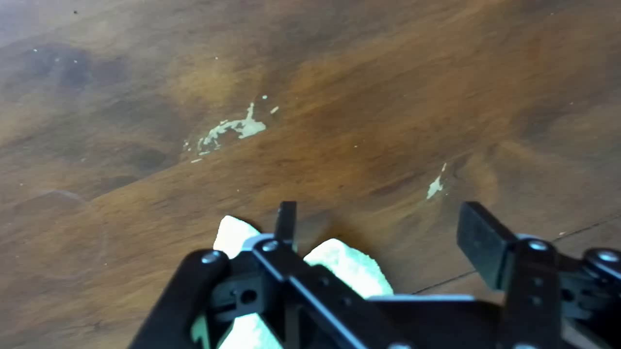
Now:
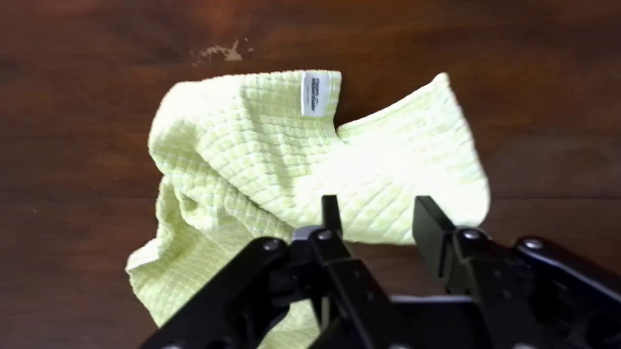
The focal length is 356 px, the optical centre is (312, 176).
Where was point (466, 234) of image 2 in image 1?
on the gripper
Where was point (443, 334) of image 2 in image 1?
on the gripper
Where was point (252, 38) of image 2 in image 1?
[272, 92]
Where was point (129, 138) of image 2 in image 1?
[125, 304]
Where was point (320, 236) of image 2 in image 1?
on the gripper
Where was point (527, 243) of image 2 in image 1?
on the gripper
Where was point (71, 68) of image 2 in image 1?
[7, 232]
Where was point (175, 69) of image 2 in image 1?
[168, 176]
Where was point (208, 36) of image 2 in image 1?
[206, 112]
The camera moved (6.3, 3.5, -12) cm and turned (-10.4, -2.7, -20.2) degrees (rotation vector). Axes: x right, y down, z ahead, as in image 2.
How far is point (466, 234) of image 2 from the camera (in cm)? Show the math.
Same point in image 1: it moves with the camera, so can't triangulate
Depth by eye: about 12.4 cm
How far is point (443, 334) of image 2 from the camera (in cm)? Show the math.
Same point in image 1: it moves with the camera, so can't triangulate
Depth by eye: about 8.4 cm
